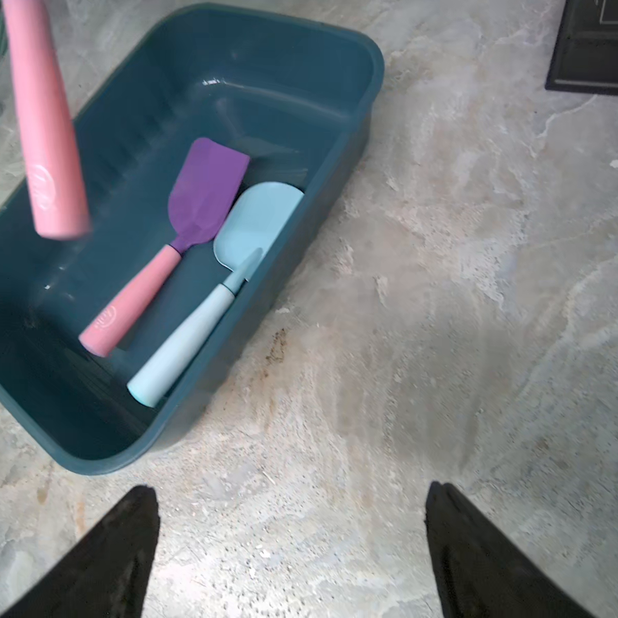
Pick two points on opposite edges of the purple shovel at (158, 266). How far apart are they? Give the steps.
Physical size ≈ 19.2 cm
Endpoints: (106, 355), (228, 148)
Size in pixels = √((228 - 106)² + (355 - 148)²) = 240 px
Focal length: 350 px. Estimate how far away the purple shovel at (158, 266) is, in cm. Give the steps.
Depth = focal length · physical size / size in pixels = 350 · 19.2 / 240 = 28.0 cm
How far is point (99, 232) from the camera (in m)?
0.34
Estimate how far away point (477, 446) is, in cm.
21.7
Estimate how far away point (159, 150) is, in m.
0.36
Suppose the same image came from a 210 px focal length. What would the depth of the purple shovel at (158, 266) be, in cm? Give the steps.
Depth = focal length · physical size / size in pixels = 210 · 19.2 / 240 = 16.8 cm
